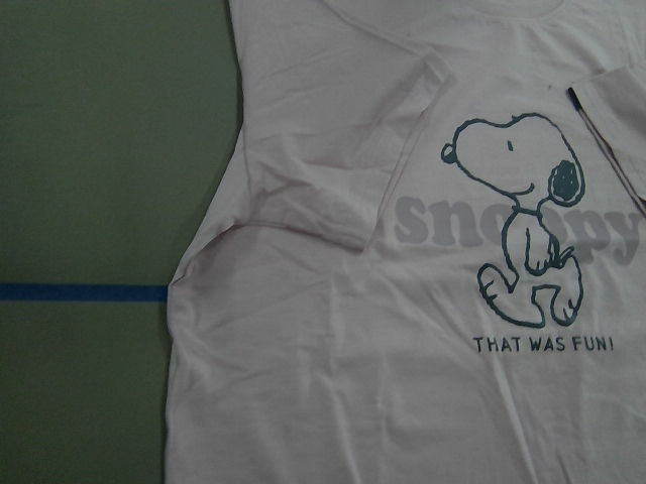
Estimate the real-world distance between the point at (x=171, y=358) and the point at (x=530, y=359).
Looks like 23.4 cm.
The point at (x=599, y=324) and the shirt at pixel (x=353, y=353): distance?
About 18.5 cm apart.
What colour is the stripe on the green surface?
The stripe is blue.
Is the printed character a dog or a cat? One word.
Dog
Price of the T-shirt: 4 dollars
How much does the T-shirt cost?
4 dollars
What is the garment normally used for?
It is worn on the upper body as clothing.
